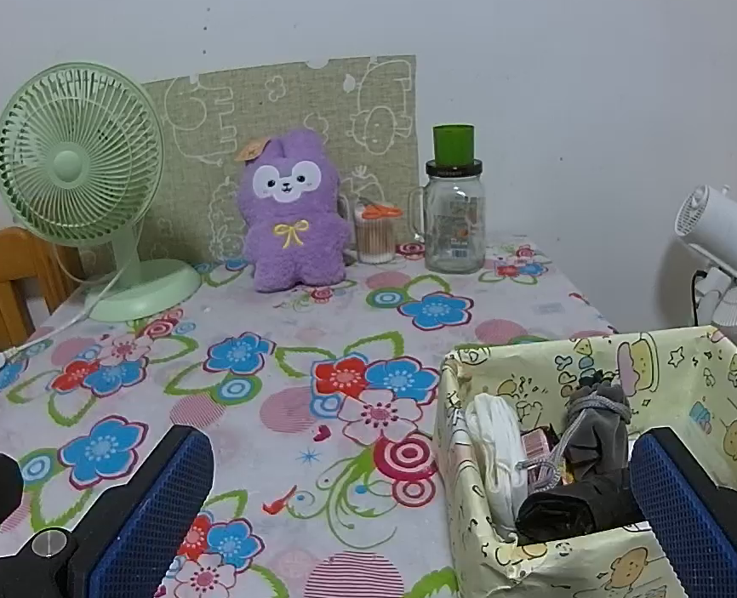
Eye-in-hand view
- The surface at column 648, row 117 is how far from the camera (meters)? Format: JSON
- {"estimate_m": 0.731}
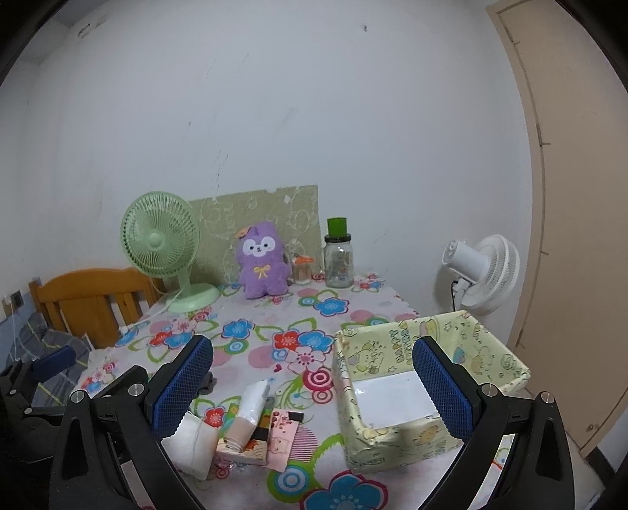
- The surface at column 192, row 153 is how far from the camera (meters)? Format: JSON
- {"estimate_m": 0.627}
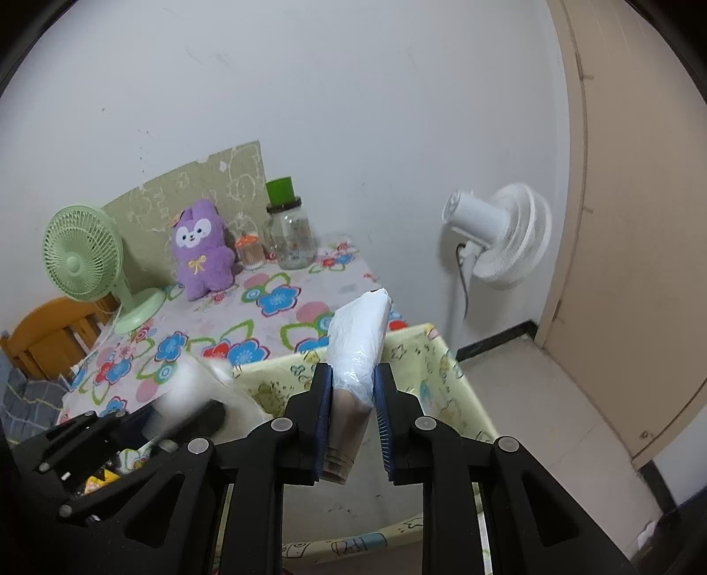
- The surface at column 444, row 198 is how far from the camera (meters)? Format: JSON
- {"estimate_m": 0.701}
